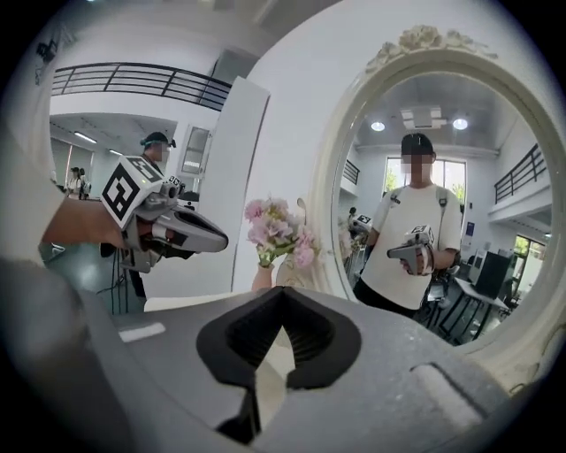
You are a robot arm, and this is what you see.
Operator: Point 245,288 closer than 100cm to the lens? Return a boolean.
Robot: True
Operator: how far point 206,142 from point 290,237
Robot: 1825mm
